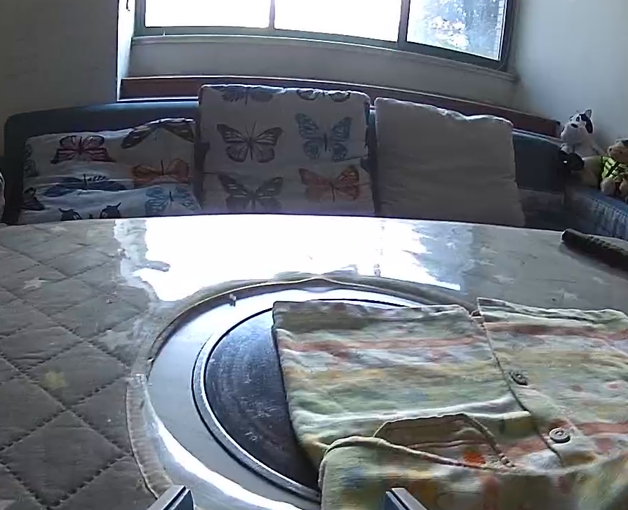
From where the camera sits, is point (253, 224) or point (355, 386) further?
point (253, 224)

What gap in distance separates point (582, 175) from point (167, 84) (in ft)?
5.953

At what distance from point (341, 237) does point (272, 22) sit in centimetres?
236.5

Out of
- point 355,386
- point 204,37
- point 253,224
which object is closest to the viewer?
point 355,386

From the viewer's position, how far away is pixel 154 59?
7.769 ft

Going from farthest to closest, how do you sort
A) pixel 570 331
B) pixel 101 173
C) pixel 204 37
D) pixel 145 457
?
pixel 204 37, pixel 101 173, pixel 570 331, pixel 145 457

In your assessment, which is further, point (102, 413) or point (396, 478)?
point (102, 413)

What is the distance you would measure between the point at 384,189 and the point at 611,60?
4.479 ft

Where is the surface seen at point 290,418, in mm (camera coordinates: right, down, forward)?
(-13, 92, 284)

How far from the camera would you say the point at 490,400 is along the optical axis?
31.8 centimetres

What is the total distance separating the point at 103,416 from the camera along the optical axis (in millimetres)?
268

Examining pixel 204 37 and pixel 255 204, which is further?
pixel 204 37

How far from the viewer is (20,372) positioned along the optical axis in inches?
11.70

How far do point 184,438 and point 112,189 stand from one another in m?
1.521

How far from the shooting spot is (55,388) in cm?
28.7

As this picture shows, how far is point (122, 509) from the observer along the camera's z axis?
20.6 cm

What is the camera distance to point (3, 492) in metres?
0.203

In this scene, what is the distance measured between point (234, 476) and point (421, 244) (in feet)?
1.369

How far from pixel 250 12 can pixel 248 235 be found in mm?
2389

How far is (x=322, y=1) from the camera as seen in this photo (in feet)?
8.623

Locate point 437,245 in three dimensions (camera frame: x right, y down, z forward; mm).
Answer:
(144, -14, 602)

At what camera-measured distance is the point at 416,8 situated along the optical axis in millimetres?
2731

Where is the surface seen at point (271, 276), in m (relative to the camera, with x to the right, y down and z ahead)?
(-0.038, 0.019, 0.471)
